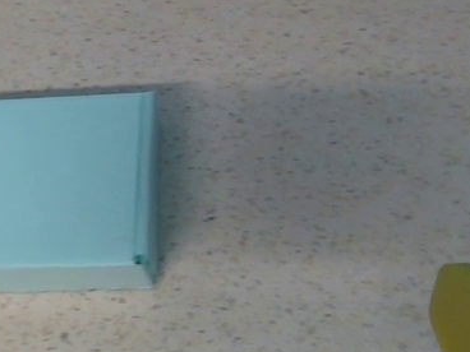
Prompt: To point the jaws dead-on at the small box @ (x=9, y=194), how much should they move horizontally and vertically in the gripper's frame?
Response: 3.6 in to the left and 3.6 in down

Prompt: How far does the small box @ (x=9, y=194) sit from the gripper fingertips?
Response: About 7.8 in

